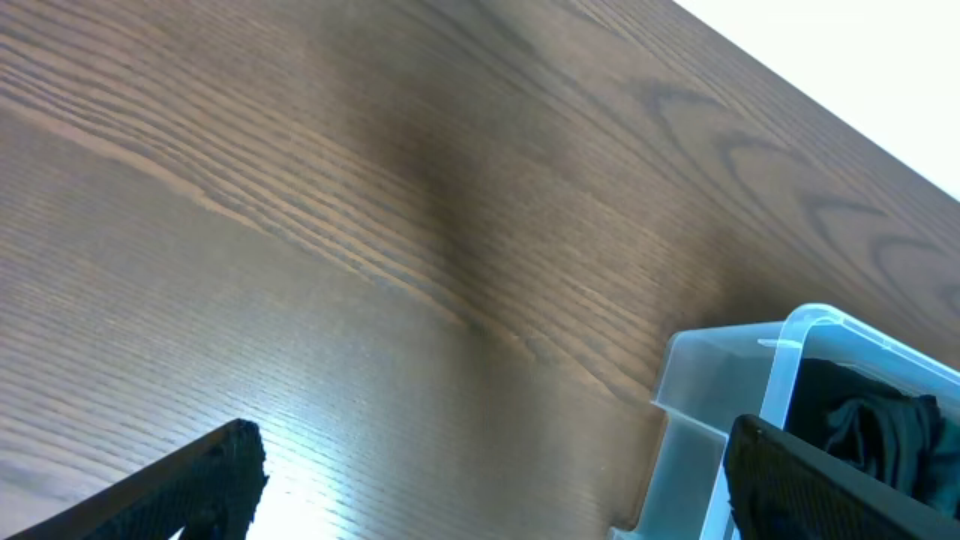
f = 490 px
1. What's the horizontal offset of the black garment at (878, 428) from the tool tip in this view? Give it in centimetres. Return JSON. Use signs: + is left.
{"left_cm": -22.7}
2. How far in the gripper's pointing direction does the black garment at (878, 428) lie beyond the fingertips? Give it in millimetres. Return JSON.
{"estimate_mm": 138}
